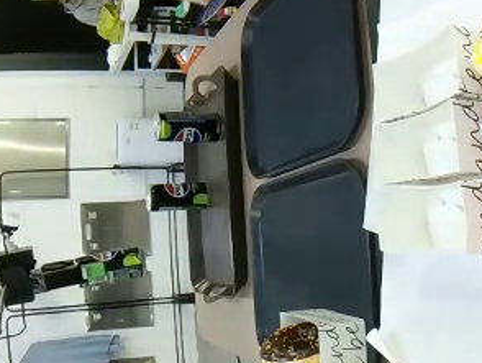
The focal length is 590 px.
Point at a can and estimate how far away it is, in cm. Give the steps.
Position in the image: (171, 194)
Opposite edges: (147, 198), (208, 195)
Apparent span = √((208 - 147)² + (198 - 195)²) = 61 px
True span ≈ 11.5 cm
Distance from the camera = focal length · true span / apparent span = 590 · 11.5 / 61 = 111.2 cm
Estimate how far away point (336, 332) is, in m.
0.622
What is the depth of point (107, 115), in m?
4.609
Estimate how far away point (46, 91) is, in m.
4.428
